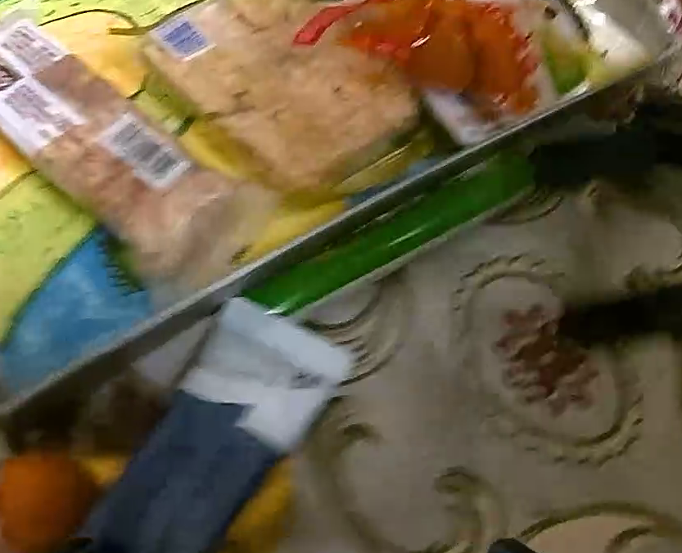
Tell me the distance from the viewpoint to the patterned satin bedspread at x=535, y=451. Around 196 mm
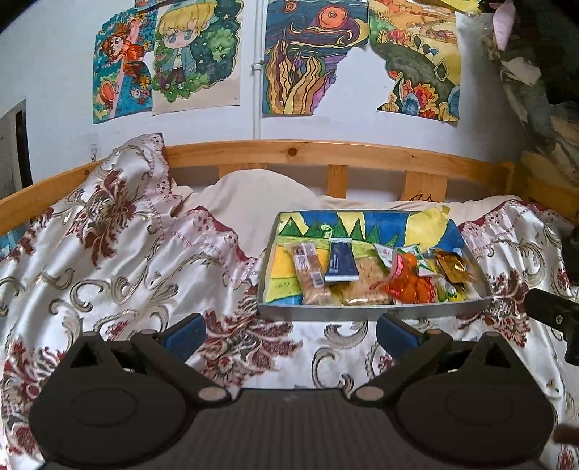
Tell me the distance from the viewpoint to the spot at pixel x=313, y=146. Around 573 mm
